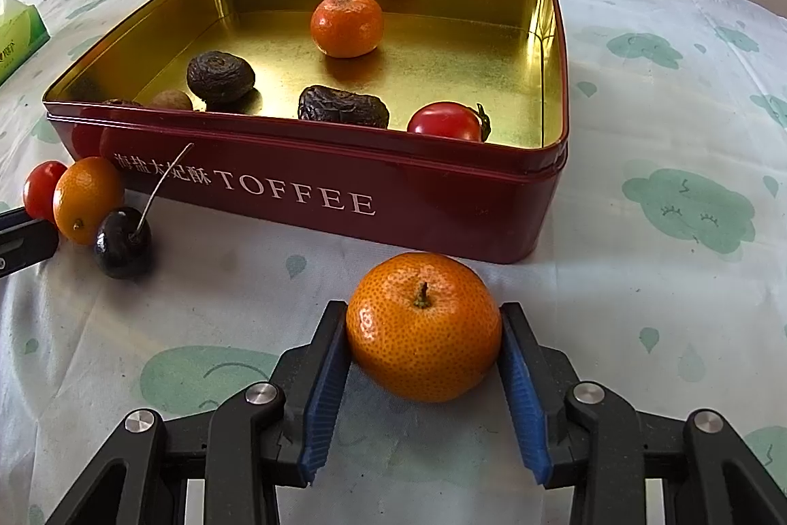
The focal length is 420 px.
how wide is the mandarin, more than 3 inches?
no
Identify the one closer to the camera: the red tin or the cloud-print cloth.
red tin
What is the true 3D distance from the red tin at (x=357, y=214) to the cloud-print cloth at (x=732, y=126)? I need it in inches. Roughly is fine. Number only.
9
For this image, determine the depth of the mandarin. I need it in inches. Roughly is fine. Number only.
4
